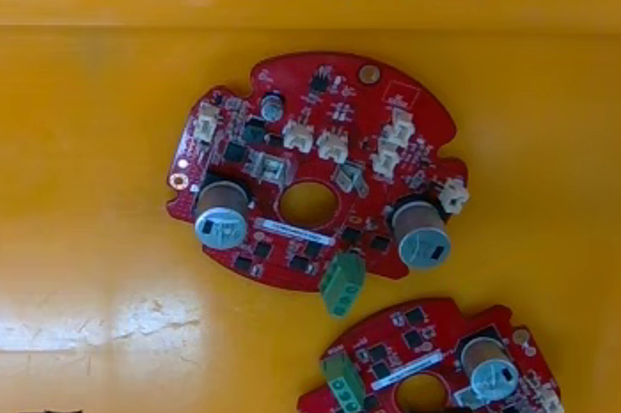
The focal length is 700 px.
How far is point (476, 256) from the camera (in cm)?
24.3
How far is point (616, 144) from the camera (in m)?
0.230
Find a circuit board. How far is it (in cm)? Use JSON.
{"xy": [373, 139], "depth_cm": 21.4}
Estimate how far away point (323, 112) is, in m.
0.211
